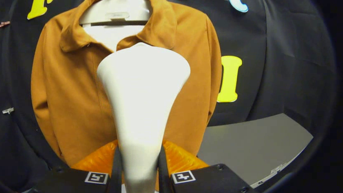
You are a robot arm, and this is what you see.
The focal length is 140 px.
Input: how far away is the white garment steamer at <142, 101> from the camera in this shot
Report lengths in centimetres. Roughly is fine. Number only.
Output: 11
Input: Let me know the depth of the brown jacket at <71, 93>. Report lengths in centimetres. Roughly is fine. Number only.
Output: 22
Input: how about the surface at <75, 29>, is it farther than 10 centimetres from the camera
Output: Yes.
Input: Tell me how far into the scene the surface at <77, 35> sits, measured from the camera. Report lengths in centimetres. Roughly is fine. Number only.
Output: 17
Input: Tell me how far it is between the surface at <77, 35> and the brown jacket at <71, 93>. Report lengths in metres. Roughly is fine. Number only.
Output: 0.13
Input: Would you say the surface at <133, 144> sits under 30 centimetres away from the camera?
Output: Yes.
